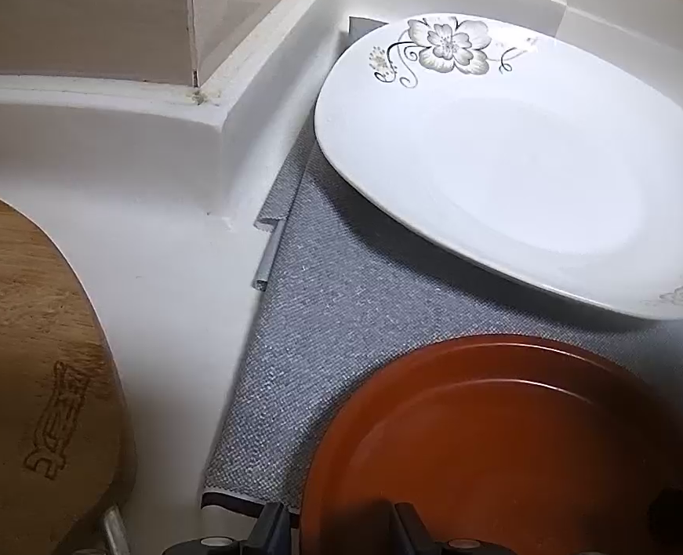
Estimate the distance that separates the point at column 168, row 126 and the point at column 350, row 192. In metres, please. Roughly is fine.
A straight line from the point at column 168, row 126 to the point at column 350, row 192 would be 0.08 m long.

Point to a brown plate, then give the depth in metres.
column 486, row 480, 0.17 m

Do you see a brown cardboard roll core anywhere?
No

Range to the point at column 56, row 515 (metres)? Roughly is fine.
The point at column 56, row 515 has a depth from the camera of 0.14 m.

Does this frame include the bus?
No

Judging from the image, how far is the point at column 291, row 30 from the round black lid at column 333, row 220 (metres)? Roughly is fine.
I can't find the round black lid in this picture.

